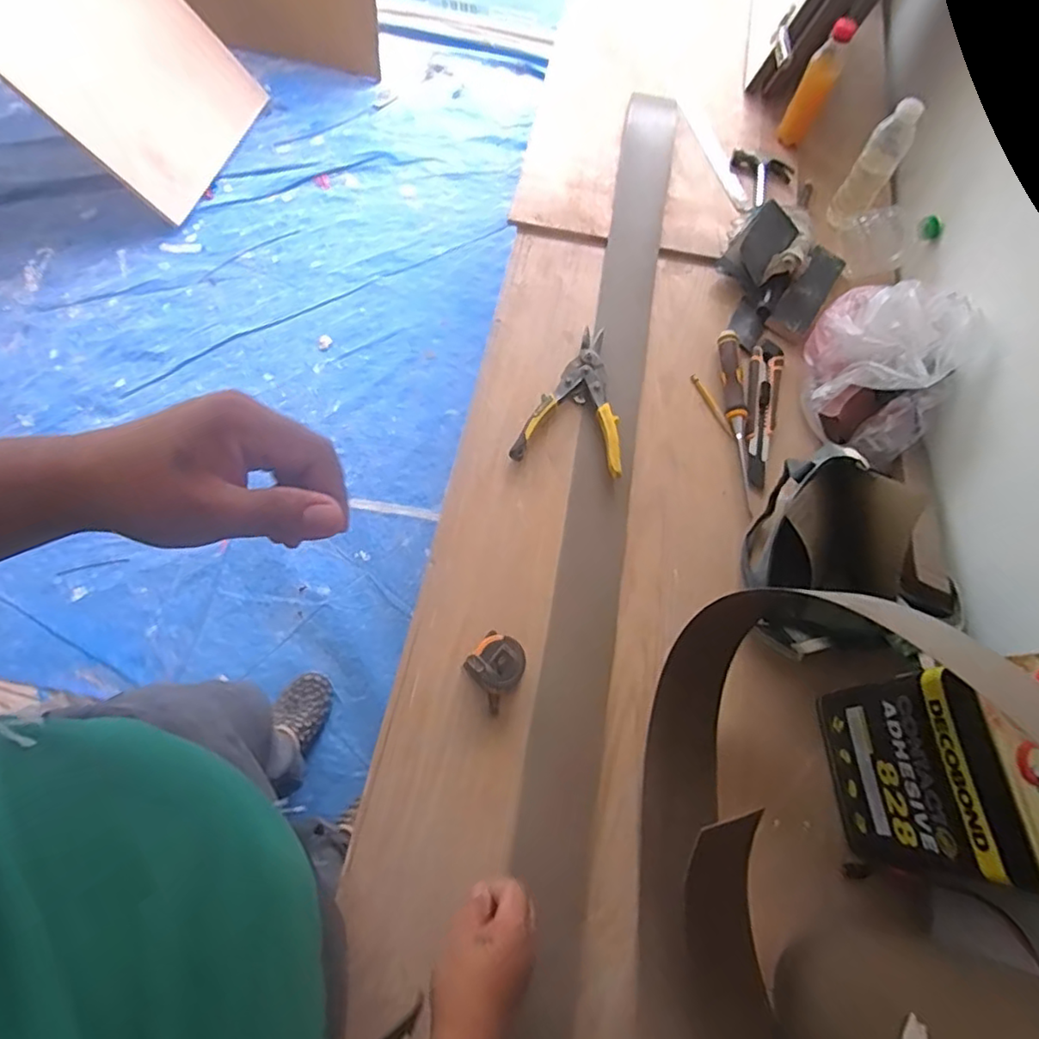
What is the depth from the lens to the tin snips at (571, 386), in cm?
83.4
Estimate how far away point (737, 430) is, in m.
0.815
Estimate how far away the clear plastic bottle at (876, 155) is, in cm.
91.1
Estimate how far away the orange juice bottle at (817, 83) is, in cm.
98.6
